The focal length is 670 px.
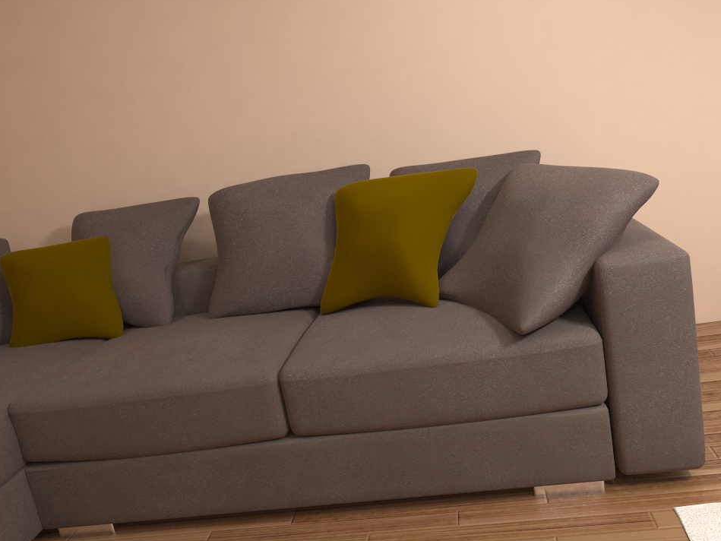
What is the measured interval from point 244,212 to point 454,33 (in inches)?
52.4

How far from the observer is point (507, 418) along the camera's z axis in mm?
2118

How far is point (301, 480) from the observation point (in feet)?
7.41

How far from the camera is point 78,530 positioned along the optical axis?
2.47 m

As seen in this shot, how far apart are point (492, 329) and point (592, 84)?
1.63 metres

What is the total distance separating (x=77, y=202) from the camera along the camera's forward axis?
370 centimetres

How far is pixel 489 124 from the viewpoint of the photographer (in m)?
3.31

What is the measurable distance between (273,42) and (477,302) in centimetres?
181

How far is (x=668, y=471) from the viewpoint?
210cm

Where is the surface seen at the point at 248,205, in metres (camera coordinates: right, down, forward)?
(-0.49, -0.28, 2.95)

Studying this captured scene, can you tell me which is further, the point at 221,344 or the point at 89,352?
the point at 89,352

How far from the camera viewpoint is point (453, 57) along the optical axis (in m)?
3.26

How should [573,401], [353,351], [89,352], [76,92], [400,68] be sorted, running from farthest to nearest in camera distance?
[76,92] → [400,68] → [89,352] → [353,351] → [573,401]

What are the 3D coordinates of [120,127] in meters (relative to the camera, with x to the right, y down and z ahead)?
(-1.27, -0.76, 3.56)

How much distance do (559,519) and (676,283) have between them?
79 centimetres

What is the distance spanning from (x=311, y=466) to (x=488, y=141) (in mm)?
1862

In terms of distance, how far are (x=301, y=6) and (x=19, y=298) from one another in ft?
6.30

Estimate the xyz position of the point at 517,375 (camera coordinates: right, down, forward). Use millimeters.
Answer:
(479, 322, 2064)

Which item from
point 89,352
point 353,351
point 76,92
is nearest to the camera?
point 353,351

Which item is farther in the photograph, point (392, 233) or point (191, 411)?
point (392, 233)

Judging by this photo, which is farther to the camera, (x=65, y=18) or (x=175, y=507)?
(x=65, y=18)

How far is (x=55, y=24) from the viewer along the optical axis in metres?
3.48

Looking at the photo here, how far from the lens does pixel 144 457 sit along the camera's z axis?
7.64 ft
